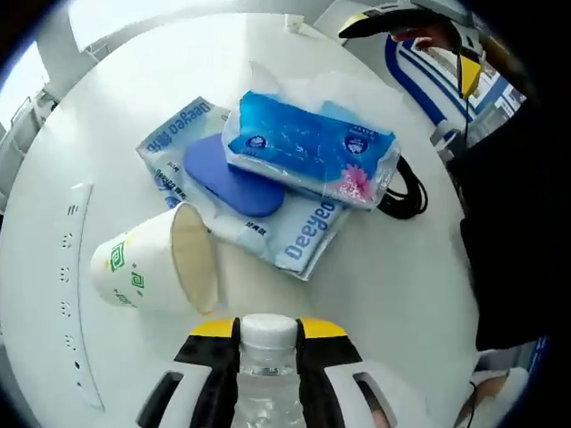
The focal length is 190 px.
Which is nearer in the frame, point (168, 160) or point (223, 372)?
point (223, 372)

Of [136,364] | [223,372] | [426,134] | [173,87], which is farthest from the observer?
[426,134]

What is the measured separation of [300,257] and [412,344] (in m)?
0.172

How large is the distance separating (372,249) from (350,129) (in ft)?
0.381

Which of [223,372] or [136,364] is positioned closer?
[223,372]

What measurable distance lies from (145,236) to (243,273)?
87 mm

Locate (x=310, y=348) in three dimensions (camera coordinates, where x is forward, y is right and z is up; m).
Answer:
(0.068, 0.012, -0.058)

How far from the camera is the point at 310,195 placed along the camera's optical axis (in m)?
0.163

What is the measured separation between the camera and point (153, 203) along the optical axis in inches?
6.63

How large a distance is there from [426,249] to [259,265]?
0.657ft

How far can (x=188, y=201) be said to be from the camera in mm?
160

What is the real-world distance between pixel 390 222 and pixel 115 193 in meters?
0.325

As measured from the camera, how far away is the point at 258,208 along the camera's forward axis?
0.162 metres

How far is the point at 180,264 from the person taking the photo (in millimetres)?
96

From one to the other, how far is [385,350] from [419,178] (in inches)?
9.13

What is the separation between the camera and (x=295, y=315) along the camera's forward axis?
0.483 feet

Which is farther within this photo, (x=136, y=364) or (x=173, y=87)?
(x=173, y=87)

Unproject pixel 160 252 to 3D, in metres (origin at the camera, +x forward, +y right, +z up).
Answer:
(0.089, -0.069, -0.020)

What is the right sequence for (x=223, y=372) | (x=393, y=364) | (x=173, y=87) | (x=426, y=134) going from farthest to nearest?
(x=426, y=134), (x=173, y=87), (x=393, y=364), (x=223, y=372)

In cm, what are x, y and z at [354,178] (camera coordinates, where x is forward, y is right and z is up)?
(15.0, 5.6, 2.9)

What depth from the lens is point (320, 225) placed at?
0.509 ft

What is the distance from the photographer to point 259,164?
15.6 cm

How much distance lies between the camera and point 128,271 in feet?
0.284
